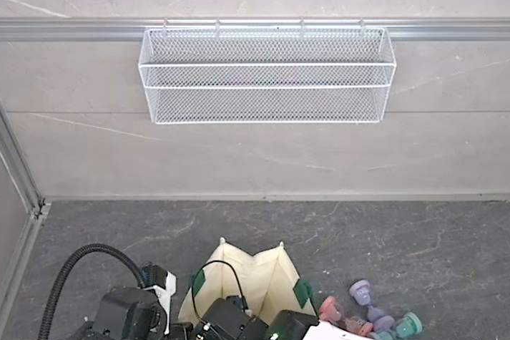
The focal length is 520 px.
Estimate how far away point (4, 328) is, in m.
1.039
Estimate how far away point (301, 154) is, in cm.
117.7
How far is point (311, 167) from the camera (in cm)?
120.1
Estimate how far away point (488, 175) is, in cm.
122.8
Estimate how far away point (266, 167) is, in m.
1.198
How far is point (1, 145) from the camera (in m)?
1.106
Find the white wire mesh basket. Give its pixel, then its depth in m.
(353, 77), 0.911 m
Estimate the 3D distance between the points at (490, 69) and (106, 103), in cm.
76.8
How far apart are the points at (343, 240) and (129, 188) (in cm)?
52.3
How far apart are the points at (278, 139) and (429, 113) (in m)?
0.322
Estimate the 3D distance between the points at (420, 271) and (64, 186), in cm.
84.4
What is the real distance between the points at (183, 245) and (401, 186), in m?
0.539
